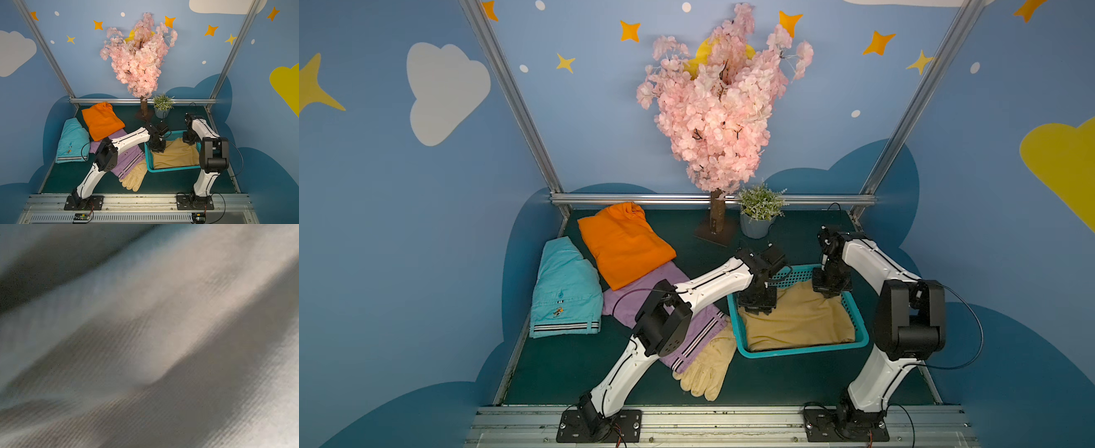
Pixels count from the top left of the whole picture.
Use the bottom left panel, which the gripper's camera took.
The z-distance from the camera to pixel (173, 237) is 7.0 centimeters.
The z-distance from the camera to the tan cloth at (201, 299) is 8.2 centimeters.
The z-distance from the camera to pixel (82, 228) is 7.0 centimeters.
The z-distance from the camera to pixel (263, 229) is 7.2 centimeters.
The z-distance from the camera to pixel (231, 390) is 8.6 centimeters.
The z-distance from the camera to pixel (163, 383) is 9.2 centimeters.
